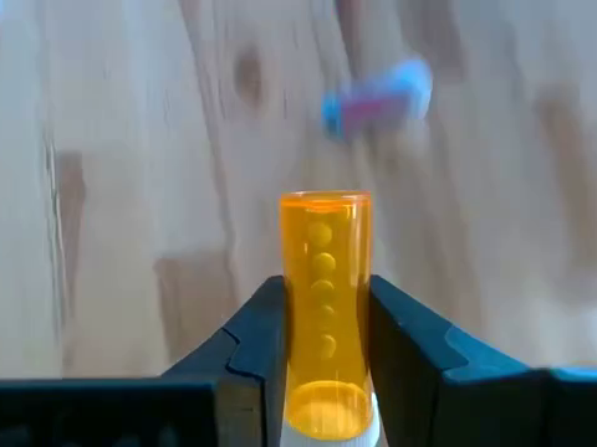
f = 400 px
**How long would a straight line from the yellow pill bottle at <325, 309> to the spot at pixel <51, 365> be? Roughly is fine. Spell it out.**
Seven inches.

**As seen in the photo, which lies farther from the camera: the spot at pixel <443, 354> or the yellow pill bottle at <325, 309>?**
The yellow pill bottle at <325, 309>.

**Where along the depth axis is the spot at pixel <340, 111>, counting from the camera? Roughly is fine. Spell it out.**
Ten inches.

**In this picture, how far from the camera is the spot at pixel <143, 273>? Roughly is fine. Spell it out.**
Eight inches.

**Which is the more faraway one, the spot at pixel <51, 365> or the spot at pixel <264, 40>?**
The spot at pixel <264, 40>.

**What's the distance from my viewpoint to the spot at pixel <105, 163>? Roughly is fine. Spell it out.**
Eight inches.

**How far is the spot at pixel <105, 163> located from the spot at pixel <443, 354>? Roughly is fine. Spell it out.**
Eight inches.

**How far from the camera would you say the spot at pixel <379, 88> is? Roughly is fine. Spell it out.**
Ten inches.

